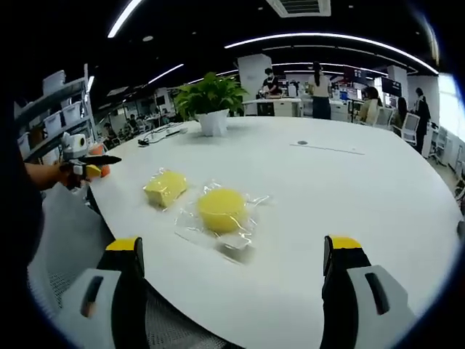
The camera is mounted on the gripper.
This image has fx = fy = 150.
Measured from the camera, what are the coordinates of the potted plant along x right, y down, z forward? Please use m.
(-0.080, -0.341, 0.672)
